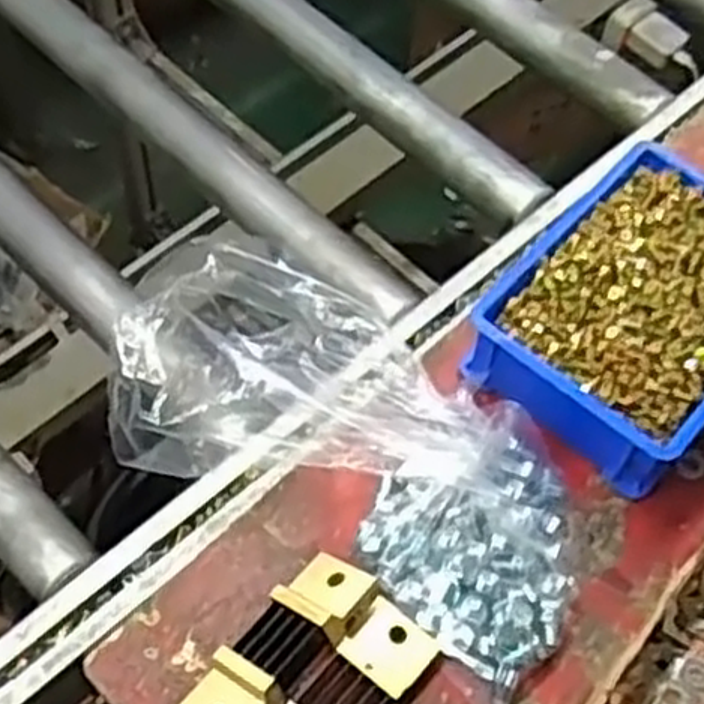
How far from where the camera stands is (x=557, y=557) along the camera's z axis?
619 mm

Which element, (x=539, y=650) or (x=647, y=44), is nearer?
(x=539, y=650)

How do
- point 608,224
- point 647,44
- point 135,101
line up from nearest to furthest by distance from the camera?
1. point 608,224
2. point 135,101
3. point 647,44

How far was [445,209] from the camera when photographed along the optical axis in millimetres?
1765

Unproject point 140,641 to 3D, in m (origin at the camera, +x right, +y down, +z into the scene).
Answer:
(-0.121, 0.166, 0.595)

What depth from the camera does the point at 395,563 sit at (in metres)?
0.61

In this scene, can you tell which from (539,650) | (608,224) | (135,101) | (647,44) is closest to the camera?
(539,650)

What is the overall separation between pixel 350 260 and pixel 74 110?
3.745 ft

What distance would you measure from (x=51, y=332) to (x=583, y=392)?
1.901 feet

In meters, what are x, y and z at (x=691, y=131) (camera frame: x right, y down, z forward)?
(0.258, -0.166, 0.838)

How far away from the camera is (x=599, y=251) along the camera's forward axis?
0.68 m

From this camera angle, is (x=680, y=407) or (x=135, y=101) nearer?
(x=680, y=407)

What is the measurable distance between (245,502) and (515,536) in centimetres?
16.9

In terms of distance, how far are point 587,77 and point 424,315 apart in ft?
0.99

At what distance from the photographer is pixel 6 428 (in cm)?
96.9

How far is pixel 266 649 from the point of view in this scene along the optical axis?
573 millimetres

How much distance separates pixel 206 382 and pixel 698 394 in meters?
0.29

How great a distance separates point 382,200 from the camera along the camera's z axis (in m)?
1.77

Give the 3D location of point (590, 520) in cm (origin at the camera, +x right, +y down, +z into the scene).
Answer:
(14.7, 10.4, 65.5)

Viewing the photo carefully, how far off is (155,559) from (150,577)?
1.4 cm

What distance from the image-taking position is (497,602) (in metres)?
0.60

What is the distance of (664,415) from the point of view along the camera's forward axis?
0.63 metres

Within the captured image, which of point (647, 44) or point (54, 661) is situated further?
point (647, 44)
